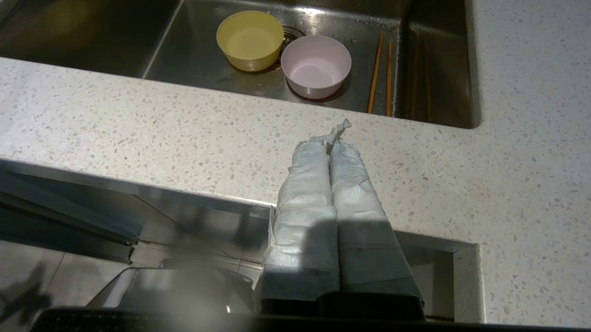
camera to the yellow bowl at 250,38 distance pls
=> approximately 56cm
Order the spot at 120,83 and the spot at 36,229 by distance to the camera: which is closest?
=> the spot at 120,83
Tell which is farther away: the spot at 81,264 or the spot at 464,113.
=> the spot at 81,264
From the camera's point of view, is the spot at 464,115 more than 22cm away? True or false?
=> true
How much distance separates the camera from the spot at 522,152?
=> approximately 24cm
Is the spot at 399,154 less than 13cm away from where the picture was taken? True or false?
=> false
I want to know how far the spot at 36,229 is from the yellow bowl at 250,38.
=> approximately 63cm
